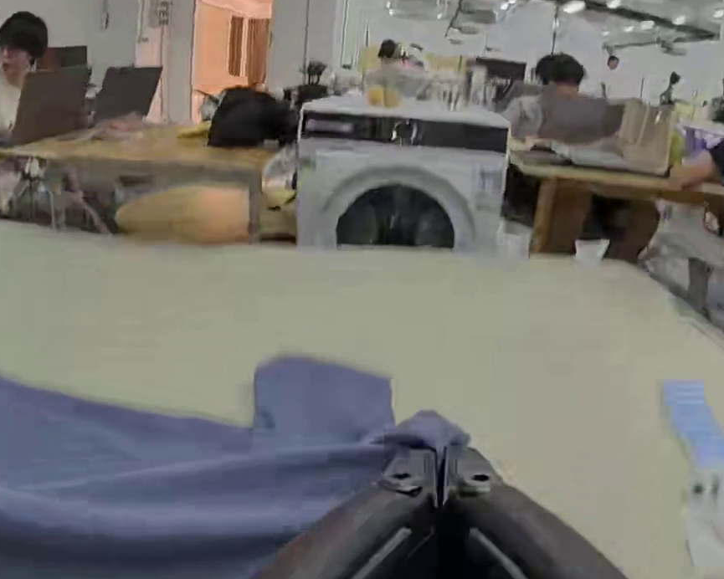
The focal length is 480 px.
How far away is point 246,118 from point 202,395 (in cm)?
90.5

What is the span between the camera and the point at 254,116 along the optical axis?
3.915 feet

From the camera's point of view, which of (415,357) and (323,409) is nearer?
(323,409)

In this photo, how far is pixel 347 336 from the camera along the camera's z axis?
621 mm

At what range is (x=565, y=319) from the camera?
2.276ft

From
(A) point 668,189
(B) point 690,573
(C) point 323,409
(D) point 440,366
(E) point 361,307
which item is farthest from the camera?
(A) point 668,189

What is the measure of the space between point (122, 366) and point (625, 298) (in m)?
0.805

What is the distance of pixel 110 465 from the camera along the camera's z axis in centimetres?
37.4

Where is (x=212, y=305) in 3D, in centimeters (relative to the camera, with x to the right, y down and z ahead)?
(-21.4, 2.5, 66.5)

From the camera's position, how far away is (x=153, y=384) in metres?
0.496

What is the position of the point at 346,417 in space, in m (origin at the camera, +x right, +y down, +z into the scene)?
(-0.017, 0.127, 0.466)

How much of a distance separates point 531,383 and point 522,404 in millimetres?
46

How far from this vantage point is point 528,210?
139.2cm

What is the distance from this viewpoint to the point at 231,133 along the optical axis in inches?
46.92

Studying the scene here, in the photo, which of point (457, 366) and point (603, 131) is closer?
point (457, 366)

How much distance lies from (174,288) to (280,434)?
35.8 centimetres

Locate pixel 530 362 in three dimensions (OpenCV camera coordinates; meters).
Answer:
(0.214, 0.097, 0.582)

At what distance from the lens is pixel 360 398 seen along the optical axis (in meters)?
0.496

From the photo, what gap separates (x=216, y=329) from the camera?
23.99 inches

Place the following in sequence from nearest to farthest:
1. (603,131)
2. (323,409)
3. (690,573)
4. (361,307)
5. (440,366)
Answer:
(690,573) < (323,409) < (440,366) < (361,307) < (603,131)

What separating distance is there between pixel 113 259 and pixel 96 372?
330 mm

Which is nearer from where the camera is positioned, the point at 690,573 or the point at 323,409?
the point at 690,573

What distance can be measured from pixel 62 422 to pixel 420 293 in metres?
0.535
